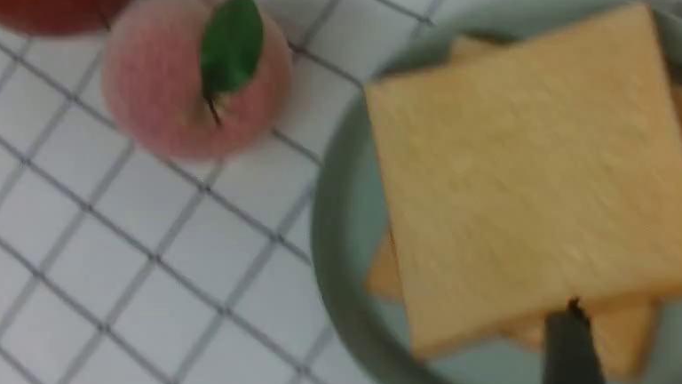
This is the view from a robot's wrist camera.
camera to the toast seen at column 534, row 179 distance pls
In centimeters, please. A rough figure will do. Return JSON.

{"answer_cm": 29}

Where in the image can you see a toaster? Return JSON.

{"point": null}

